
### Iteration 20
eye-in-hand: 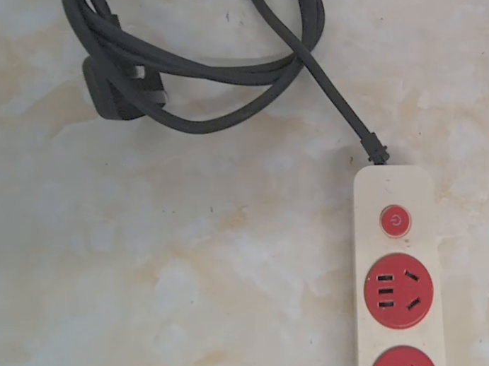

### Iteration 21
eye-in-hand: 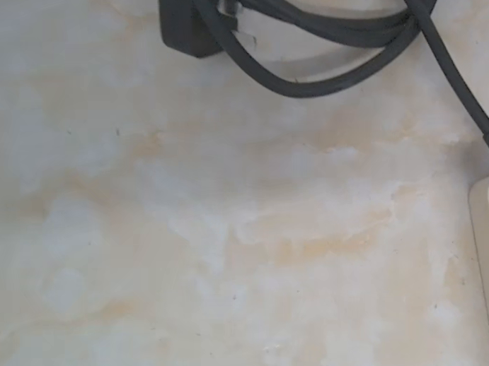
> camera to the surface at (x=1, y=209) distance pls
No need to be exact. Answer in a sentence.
The camera sees the surface at (x=1, y=209) at a depth of 255 mm.
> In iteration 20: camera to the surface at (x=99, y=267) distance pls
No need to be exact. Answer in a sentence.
As far as I can tell, the surface at (x=99, y=267) is 297 mm from the camera.
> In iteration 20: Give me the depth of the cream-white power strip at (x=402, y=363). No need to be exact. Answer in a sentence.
The camera's distance to the cream-white power strip at (x=402, y=363) comes out to 227 mm.
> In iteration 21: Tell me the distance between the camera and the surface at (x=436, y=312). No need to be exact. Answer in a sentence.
The surface at (x=436, y=312) sits 219 mm from the camera.
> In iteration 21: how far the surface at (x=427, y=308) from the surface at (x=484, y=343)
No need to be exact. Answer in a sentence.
Between the surface at (x=427, y=308) and the surface at (x=484, y=343), the distance is 33 mm.
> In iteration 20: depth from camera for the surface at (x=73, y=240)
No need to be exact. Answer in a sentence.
Looking through the camera, the surface at (x=73, y=240) is about 303 mm away.
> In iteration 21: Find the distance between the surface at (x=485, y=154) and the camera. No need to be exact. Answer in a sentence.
In camera coordinates, the surface at (x=485, y=154) has a depth of 222 mm.
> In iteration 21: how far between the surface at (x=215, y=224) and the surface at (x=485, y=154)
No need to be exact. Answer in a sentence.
Going straight from the surface at (x=215, y=224) to the surface at (x=485, y=154) covers 138 mm.
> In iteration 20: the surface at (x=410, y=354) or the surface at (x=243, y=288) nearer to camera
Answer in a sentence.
Between the surface at (x=410, y=354) and the surface at (x=243, y=288), the one more in the foreground is the surface at (x=410, y=354).
